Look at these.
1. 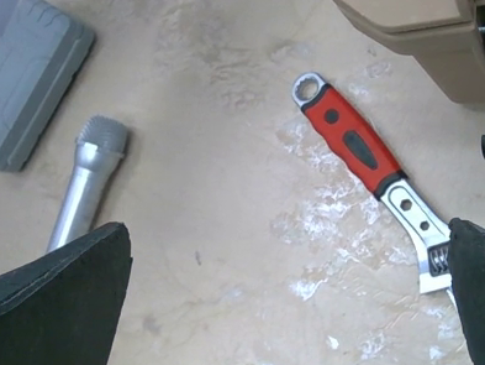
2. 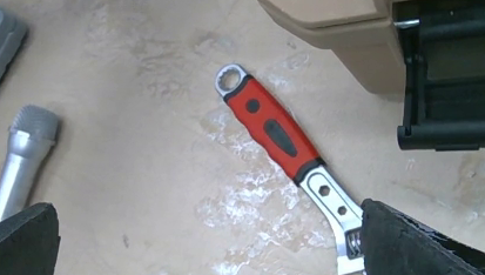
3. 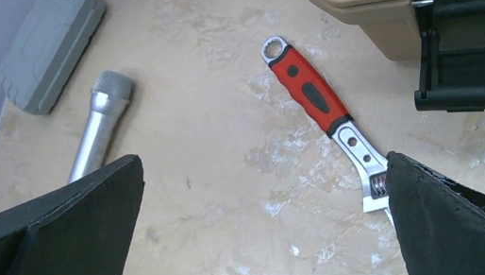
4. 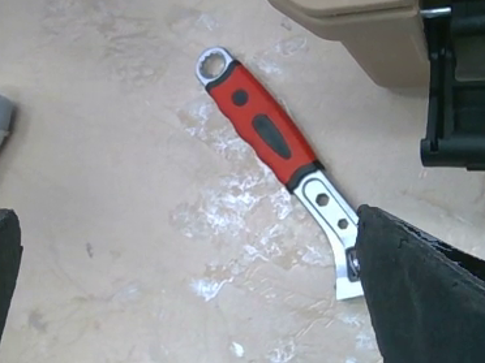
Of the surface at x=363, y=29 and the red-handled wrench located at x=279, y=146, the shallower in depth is the surface at x=363, y=29.
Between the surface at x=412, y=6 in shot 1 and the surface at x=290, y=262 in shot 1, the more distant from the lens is the surface at x=290, y=262 in shot 1.
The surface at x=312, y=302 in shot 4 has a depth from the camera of 38.1 centimeters.
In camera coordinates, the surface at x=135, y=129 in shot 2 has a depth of 50.9 centimeters.
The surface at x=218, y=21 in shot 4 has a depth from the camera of 45.2 centimeters.
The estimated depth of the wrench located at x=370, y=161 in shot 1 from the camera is 40.5 centimeters.
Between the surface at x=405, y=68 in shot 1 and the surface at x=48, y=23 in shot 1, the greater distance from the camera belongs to the surface at x=48, y=23 in shot 1.
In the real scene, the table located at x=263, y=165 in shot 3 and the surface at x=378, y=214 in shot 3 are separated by 12.7 centimeters, point to point.
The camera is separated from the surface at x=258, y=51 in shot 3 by 46.3 centimeters.
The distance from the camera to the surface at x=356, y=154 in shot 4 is 38.7 centimeters.
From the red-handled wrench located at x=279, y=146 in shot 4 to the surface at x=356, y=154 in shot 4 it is 5.1 centimeters.
